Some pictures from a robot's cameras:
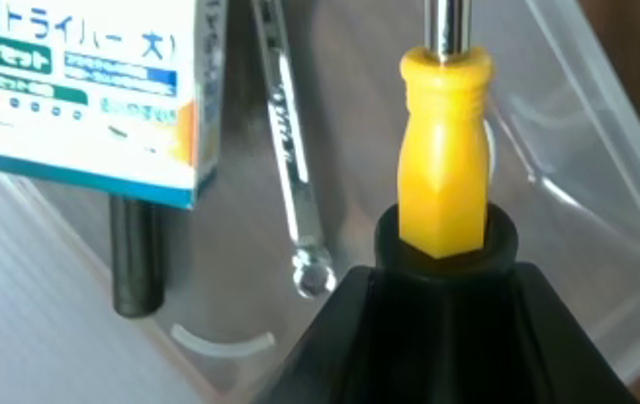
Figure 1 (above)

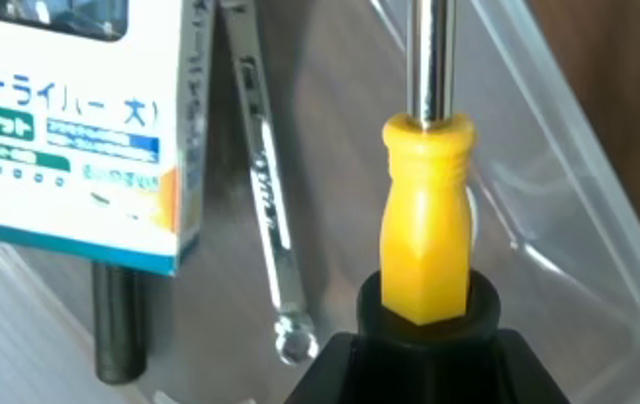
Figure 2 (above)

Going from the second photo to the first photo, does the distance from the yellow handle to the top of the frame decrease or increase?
decrease
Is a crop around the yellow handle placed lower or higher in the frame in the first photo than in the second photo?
higher
